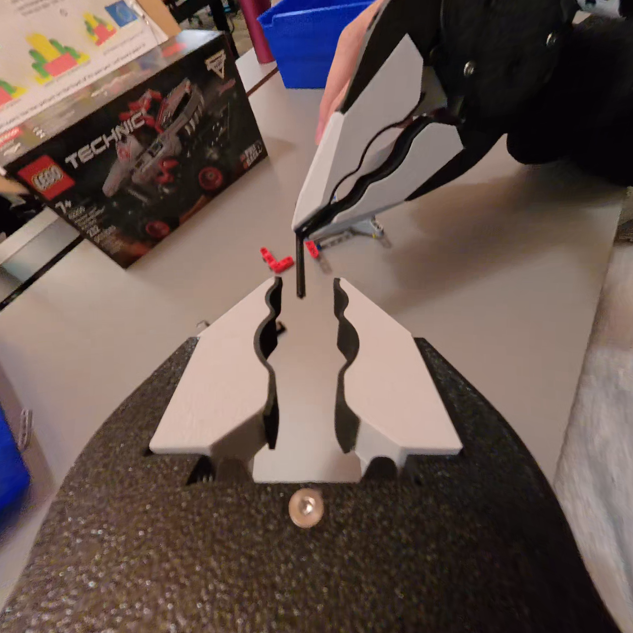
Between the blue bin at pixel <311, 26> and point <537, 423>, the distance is 568 millimetres.
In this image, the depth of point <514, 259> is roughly 247 millimetres.
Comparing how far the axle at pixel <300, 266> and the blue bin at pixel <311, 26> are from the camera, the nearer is the axle.
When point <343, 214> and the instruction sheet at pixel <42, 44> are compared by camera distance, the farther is the instruction sheet at pixel <42, 44>.
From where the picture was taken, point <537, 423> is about 185 millimetres away.
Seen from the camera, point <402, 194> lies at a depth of 167 millimetres.
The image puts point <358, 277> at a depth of 273 millimetres.
